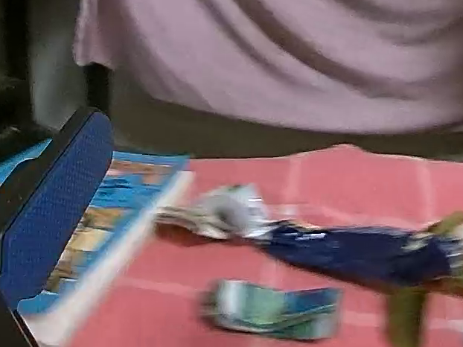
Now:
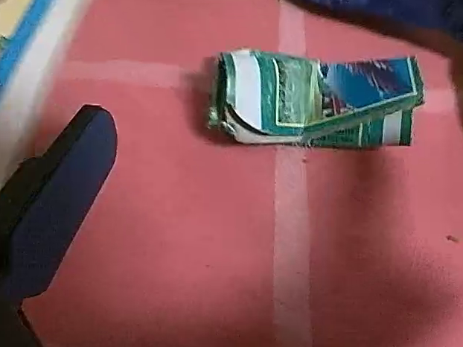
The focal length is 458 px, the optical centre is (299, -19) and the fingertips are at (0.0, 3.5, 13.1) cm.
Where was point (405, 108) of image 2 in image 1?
[327, 315]
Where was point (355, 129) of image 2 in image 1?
[298, 327]
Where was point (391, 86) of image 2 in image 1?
[320, 303]
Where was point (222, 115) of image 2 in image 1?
[213, 313]
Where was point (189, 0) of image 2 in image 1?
[207, 251]
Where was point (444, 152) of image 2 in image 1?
out of view
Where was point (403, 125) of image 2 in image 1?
[330, 327]
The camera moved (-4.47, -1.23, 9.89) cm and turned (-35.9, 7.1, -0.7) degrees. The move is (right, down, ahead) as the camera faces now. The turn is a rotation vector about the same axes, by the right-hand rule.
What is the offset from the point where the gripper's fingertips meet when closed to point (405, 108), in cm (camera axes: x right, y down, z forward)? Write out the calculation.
Same point in image 1: (327, 315)
Lens distortion: noticeable, but triangulation still works here
With the camera's turn undone = (327, 315) rotated by (35.9, -7.1, 0.7) degrees = (267, -18)
Disparity in x = 267 − 405 = -138 px
Pixels from centre = 267 − 299 = -32 px
Depth = (focal length × move right − pixels from centre × move ahead) / disparity = (458 × (-4.47) − (-32) × 9.89) / (-138) = (-2047.26 − (-316.48)) / (-138) = -1730.78 / (-138) = 12.5 cm
Right of the camera ≈ 3.0 cm
Down from the camera ≈ 3.6 cm
Offset = (right, down, depth) − fingertips = (3.0, 3.6, 12.5) − (0.0, 3.5, 13.1) = (3.0, 0.1, -0.6) cm
Between the fingers? maybe
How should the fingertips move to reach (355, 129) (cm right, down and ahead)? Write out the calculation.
Same point in image 1: (298, 327)
Lens distortion: too large to triangulate
Depth ≈ 13.2 cm
Right of the camera ≈ 1.7 cm
Down from the camera ≈ 4.4 cm
Offset = (right, down, depth) − fingertips = (1.7, 4.4, 13.2) − (0.0, 3.5, 13.1) = (1.7, 0.9, 0.1) cm
Between the fingers? yes
